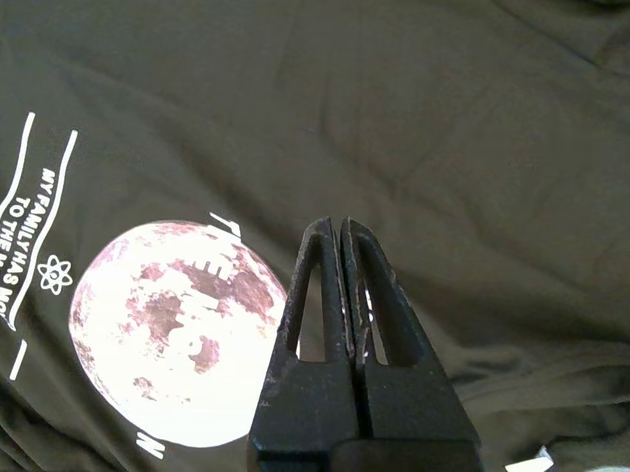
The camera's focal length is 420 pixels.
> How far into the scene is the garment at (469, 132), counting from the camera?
220 mm
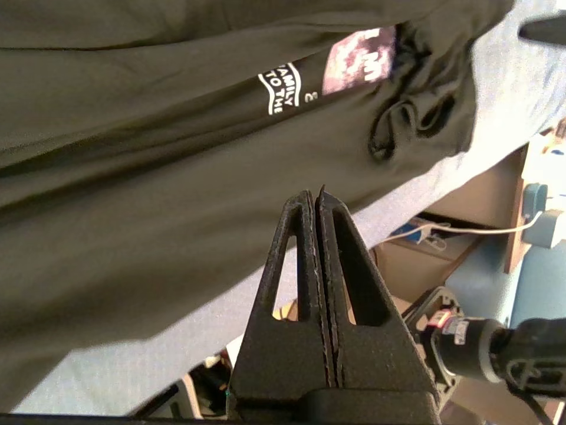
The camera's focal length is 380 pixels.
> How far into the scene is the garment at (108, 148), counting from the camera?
190 mm
